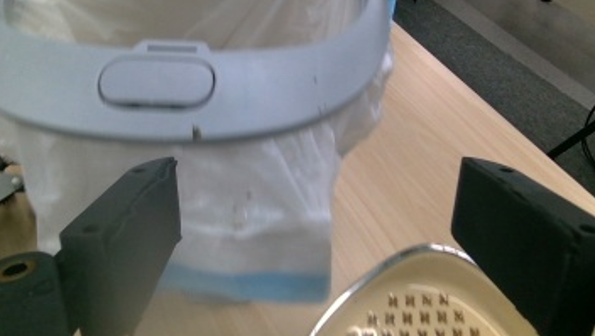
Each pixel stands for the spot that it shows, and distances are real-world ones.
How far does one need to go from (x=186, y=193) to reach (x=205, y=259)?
3.6cm

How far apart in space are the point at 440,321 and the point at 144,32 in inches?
11.66

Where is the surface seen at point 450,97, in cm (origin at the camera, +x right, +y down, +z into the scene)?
(20.0, -9.3, 48.5)

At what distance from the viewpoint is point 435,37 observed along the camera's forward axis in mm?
1589

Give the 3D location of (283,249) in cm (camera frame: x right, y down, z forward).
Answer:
(-0.6, 3.3, 15.3)

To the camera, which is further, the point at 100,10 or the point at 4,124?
the point at 100,10

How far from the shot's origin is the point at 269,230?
0.15m

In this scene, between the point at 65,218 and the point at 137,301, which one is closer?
the point at 137,301

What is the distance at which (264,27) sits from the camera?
11.71 inches

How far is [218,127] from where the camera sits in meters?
0.13

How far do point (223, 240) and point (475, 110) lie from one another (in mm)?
428

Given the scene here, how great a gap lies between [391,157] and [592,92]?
154.1 centimetres

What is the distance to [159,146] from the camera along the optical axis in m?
0.13

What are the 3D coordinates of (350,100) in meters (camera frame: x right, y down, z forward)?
(0.020, -0.026, 0.141)

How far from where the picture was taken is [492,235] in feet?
0.28

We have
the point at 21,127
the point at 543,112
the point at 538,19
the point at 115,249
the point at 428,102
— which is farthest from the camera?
the point at 538,19

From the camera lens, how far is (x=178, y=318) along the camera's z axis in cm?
31.9

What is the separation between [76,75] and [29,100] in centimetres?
1.8

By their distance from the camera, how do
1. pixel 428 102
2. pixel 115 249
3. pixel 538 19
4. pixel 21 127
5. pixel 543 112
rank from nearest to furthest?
pixel 115 249 < pixel 21 127 < pixel 428 102 < pixel 543 112 < pixel 538 19

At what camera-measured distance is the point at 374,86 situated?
0.15 m

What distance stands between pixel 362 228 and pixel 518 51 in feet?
5.24

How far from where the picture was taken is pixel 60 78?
0.13m
